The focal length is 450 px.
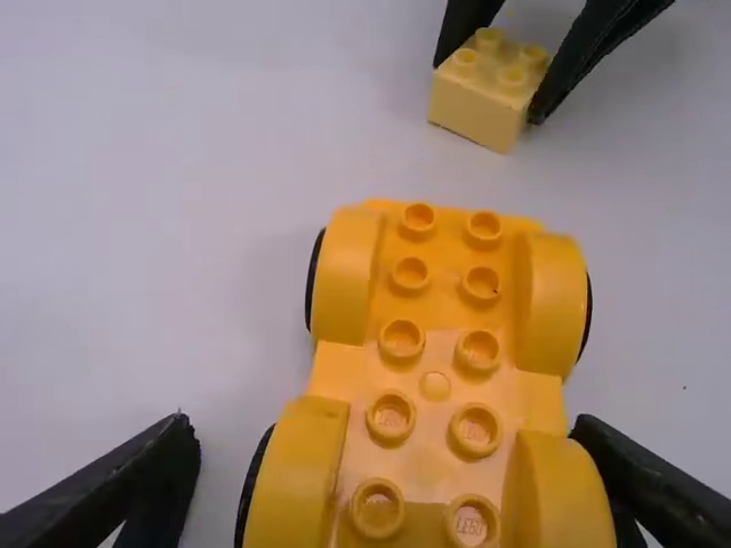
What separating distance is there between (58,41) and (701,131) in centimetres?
26.0

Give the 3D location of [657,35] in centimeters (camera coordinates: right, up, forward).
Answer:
(12.6, 10.8, 19.7)

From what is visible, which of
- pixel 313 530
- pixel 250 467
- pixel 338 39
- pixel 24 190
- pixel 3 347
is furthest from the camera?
pixel 338 39

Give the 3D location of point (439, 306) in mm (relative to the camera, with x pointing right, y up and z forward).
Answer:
(14, -6, 95)

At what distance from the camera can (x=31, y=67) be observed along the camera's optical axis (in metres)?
0.178

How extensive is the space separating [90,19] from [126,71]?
4.7 centimetres

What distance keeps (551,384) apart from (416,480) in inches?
1.29

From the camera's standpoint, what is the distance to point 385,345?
0.087m

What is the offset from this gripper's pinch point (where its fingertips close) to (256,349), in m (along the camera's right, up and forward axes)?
(-0.031, 0.016, 0.019)

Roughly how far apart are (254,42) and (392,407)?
173mm

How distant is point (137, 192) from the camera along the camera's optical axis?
0.143 meters

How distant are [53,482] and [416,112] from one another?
0.503 feet

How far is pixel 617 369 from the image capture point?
11.3cm

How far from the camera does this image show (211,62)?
7.15 inches

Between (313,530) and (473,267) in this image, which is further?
(473,267)

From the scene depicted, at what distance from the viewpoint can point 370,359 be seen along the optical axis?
8.9 centimetres

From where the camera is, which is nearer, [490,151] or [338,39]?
[490,151]

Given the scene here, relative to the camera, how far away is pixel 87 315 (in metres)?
0.119

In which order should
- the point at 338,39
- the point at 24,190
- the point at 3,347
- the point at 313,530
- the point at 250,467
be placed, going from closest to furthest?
the point at 313,530
the point at 250,467
the point at 3,347
the point at 24,190
the point at 338,39

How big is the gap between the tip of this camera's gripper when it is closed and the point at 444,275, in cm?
3.8

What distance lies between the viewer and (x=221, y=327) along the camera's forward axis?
0.117 meters

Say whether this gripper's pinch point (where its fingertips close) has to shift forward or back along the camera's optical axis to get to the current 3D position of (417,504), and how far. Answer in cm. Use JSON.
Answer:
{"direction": "back", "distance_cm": 2.0}

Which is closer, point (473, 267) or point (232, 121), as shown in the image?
point (473, 267)

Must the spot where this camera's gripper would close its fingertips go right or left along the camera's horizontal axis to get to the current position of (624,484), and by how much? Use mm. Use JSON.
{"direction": "right", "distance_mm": 40}

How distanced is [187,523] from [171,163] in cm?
11.1

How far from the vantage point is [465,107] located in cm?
15.0

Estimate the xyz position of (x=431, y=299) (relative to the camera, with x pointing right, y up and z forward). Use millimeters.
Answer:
(12, -5, 96)
